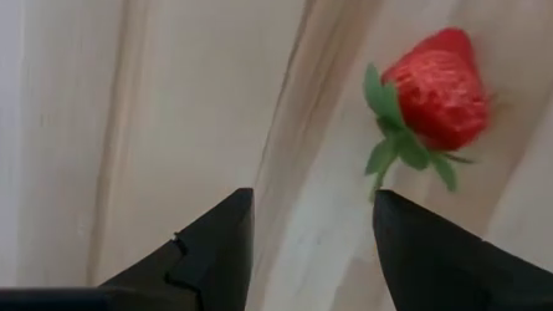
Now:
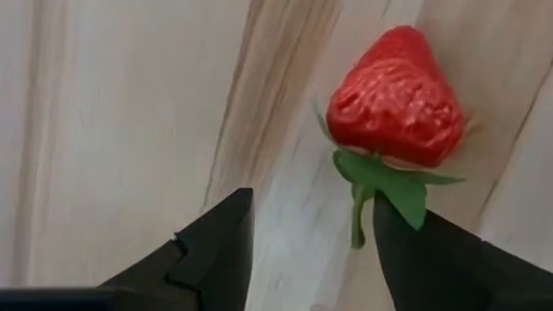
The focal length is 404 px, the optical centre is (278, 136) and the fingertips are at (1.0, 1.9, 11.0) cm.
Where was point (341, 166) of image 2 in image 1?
[383, 131]
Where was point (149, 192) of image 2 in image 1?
[213, 152]
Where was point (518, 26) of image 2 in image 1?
[545, 15]
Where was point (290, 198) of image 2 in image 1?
[338, 155]
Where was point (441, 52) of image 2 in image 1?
[475, 39]
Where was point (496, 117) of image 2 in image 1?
[521, 97]
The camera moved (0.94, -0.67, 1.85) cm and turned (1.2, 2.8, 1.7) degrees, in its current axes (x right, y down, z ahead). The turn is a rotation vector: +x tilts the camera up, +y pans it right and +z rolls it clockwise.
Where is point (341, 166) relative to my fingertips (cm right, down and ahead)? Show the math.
Same point in image 1: (383, 131)
Lens distortion: small
Without the rotation = (383, 131) rotated by (-1.2, -2.8, -1.7) degrees = (362, 137)
Disparity in y = 137 - 166 = -29 px
Pixels from centre = 137 - 136 = 1 px
Depth = (focal length · move down - pixels from centre · move ahead) / disparity = (404 · (-0.67) - 1 · 1.85) / (-29) = (-270.68 - 1.85) / (-29) = -272.53 / (-29) = 9.4 cm
Right of the camera = (x - centre x) · depth / focal length = (341 - 278) · 9.4 / 404 = 1.5 cm
Down from the camera = (y - centre y) · depth / focal length = (166 - 136) · 9.4 / 404 = 0.7 cm
From the fingertips = (right, down, depth) - fingertips = (1.5, 0.7, 9.4) - (1.0, 1.9, 11.0) = (0.5, -1.2, -1.6) cm
Between the fingers? maybe
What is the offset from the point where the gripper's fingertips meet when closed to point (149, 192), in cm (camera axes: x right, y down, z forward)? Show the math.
Same point in image 1: (213, 152)
Lens distortion: small
Without the rotation = (213, 152) rotated by (-1.2, -2.8, -1.7) degrees = (193, 163)
Disparity in x = 193 - 149 = 44 px
Pixels from centre = 193 - 278 = -85 px
Depth = (focal length · move right - pixels from centre · move ahead) / disparity = (404 · 0.94 - (-85) · 1.85) / 44 = (379.76 - (-157.25)) / 44 = 537.01 / 44 = 12.2 cm
Right of the camera = (x - centre x) · depth / focal length = (149 - 278) · 12.2 / 404 = -3.9 cm
Down from the camera = (y - centre y) · depth / focal length = (192 - 136) · 12.2 / 404 = 1.7 cm
From the fingertips = (right, down, depth) - fingertips = (-3.9, 1.7, 12.2) - (1.0, 1.9, 11.0) = (-4.9, -0.2, 1.2) cm
Between the fingers? maybe
